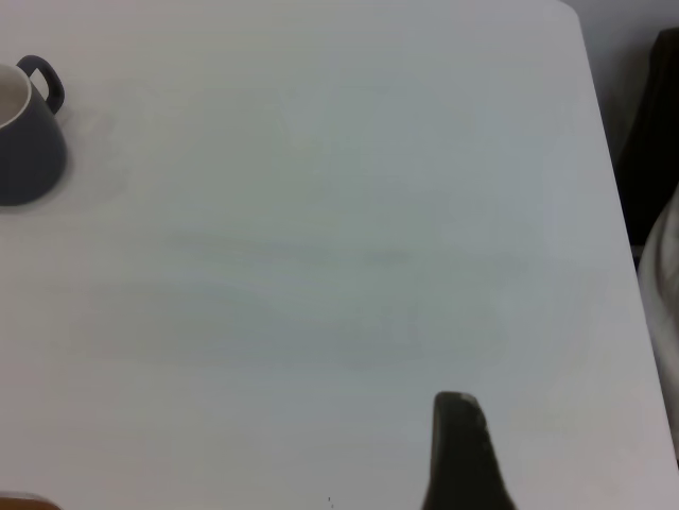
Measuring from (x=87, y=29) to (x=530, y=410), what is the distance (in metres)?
0.529

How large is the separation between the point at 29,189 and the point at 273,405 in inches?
10.41

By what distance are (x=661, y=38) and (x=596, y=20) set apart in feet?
0.311

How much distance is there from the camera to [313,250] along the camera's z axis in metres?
0.520

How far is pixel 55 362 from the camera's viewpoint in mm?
471

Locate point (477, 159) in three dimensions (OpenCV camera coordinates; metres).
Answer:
(0.126, -0.088, 0.567)

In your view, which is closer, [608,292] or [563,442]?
[563,442]

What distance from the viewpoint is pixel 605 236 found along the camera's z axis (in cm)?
53.3

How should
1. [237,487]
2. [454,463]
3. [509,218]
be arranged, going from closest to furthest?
[454,463] < [237,487] < [509,218]

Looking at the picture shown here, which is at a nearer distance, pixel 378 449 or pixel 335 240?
pixel 378 449

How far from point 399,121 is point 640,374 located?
0.287m

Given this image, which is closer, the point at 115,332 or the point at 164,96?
the point at 115,332

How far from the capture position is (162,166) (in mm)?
556

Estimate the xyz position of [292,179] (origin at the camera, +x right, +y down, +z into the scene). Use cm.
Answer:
(-3.5, -7.0, 55.2)

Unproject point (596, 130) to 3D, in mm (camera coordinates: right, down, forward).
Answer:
(236, -117, 585)

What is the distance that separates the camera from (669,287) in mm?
595

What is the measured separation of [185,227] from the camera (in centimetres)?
52.8

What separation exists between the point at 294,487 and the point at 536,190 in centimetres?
31.3

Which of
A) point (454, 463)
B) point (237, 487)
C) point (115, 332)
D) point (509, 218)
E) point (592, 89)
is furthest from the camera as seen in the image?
point (592, 89)

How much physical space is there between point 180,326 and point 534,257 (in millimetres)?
283

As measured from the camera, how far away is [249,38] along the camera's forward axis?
63.0 cm

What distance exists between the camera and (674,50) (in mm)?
725

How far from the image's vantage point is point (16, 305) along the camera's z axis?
0.492m
